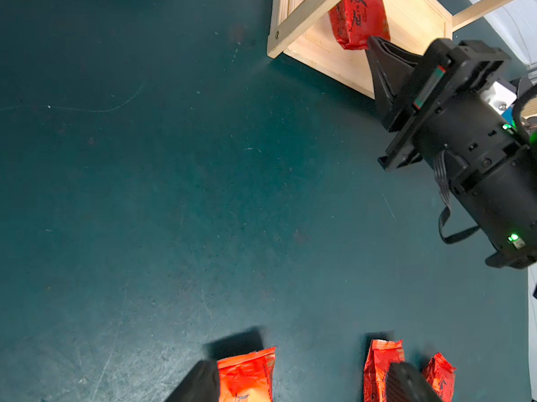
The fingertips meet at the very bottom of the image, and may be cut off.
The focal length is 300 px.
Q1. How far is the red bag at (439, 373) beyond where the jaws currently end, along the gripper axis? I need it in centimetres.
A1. Roughly 19.8 cm.

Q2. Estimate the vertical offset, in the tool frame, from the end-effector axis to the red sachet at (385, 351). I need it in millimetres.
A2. Move 209 mm down.

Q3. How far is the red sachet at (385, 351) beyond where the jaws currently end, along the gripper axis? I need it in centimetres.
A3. Roughly 18.0 cm.

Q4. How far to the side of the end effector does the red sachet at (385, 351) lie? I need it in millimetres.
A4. Roughly 95 mm right.

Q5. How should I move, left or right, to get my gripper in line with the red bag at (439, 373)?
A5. I'm going with right.

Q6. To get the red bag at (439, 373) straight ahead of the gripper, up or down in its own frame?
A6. Move down.

